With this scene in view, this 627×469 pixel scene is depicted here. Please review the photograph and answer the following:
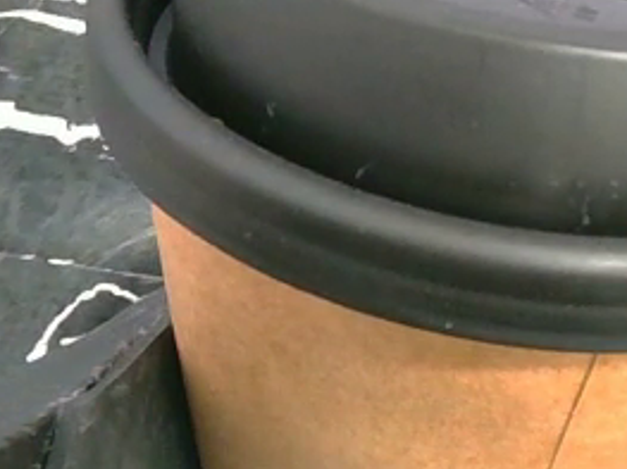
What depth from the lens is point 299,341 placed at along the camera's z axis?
0.083 meters

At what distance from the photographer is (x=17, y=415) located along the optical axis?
0.092m

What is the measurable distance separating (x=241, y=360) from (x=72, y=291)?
8.76 inches

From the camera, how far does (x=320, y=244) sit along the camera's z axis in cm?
7.1

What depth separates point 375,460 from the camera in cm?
8.9

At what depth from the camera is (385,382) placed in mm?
81

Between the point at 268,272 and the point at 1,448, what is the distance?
0.088 feet

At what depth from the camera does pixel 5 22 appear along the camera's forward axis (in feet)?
1.036

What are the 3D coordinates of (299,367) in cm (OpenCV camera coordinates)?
(-0.1, 1.2, 8.5)

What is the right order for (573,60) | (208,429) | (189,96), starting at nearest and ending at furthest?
(573,60) < (189,96) < (208,429)

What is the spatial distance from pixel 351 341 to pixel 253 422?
0.021m

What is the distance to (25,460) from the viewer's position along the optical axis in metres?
0.081

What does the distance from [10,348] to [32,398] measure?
0.690 ft

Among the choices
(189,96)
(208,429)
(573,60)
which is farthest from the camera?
(208,429)

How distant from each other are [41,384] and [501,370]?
5.0 centimetres

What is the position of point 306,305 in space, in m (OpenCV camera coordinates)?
(0.000, 0.006, 0.079)

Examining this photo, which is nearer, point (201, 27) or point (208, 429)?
point (201, 27)

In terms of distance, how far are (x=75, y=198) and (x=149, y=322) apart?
196mm

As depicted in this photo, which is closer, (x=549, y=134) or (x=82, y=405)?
(x=549, y=134)

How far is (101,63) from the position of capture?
8.4 cm

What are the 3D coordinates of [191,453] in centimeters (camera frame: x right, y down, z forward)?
(-1.4, 2.7, 12.0)

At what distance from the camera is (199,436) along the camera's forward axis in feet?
0.375
